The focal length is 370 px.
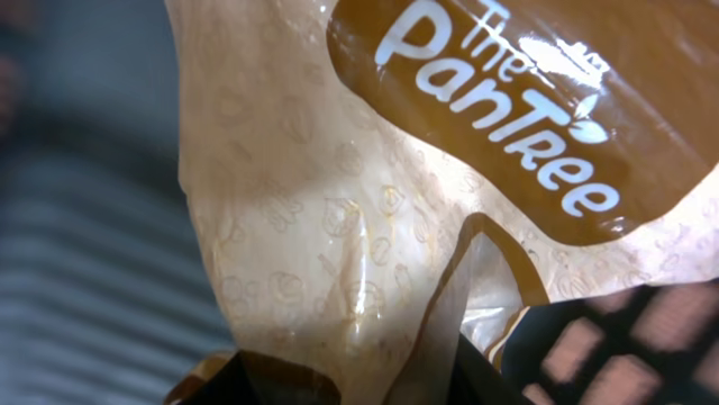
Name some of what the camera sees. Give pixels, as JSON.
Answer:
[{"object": "PanTree pouch", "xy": [338, 226]}, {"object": "tan pouch", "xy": [293, 226]}]

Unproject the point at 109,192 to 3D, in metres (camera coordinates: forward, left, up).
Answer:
(0.156, 0.109, 0.005)

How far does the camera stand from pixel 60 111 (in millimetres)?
143

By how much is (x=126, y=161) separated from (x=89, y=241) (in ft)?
0.133

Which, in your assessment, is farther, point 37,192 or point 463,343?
point 37,192

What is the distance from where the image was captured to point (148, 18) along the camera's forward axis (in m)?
0.142

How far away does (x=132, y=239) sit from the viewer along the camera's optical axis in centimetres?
16.3

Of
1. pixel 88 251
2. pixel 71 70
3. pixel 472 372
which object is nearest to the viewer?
pixel 472 372

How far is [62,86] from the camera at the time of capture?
0.141m

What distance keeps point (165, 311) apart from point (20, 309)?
0.193 ft

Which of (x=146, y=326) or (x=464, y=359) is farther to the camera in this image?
(x=146, y=326)

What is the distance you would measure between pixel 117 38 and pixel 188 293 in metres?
0.112

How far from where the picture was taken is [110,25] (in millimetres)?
139

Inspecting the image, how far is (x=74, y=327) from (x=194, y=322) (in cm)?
5.4

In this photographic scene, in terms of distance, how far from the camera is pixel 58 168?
0.489 ft

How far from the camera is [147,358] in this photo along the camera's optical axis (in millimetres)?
177

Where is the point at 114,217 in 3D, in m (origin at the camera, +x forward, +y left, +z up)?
(0.159, 0.109, -0.006)

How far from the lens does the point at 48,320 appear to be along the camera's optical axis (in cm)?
16.6
